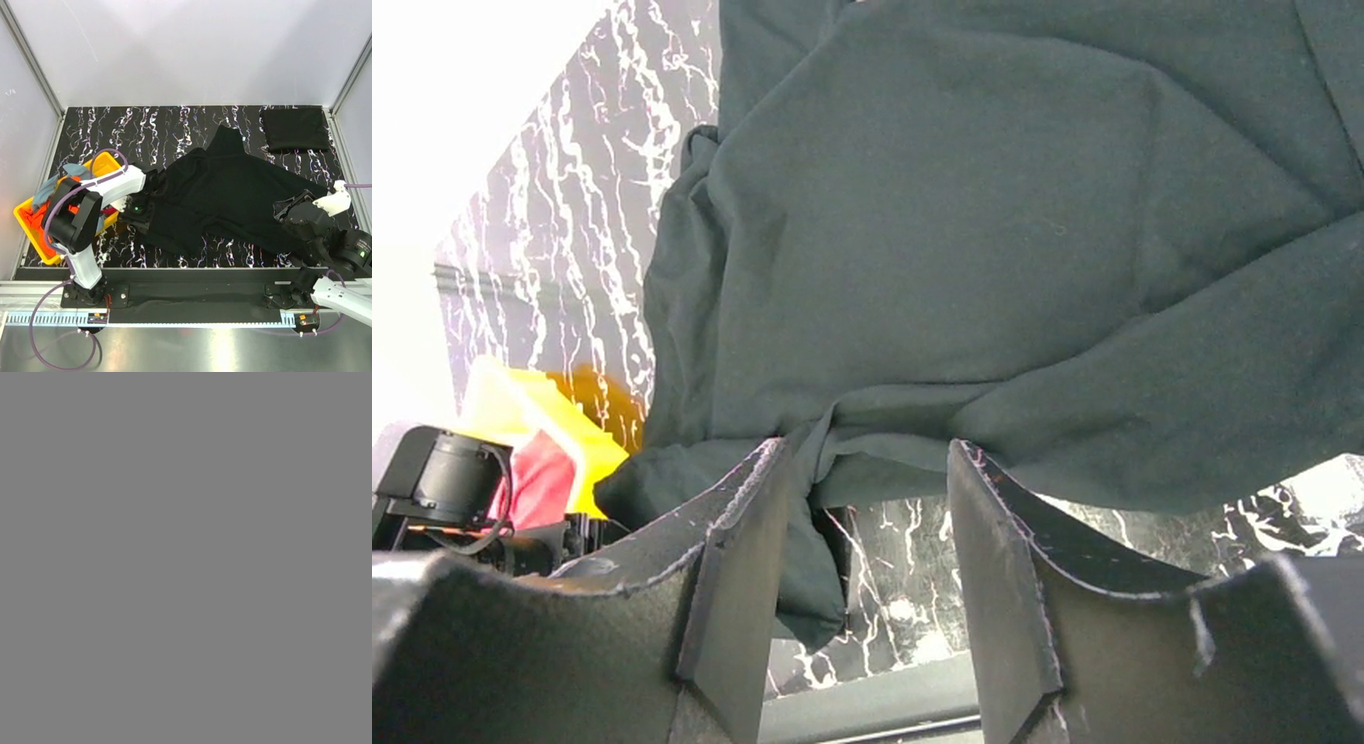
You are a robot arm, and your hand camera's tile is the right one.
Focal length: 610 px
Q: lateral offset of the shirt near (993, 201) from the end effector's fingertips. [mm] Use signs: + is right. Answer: 76
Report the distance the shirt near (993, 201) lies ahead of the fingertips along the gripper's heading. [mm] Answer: 245
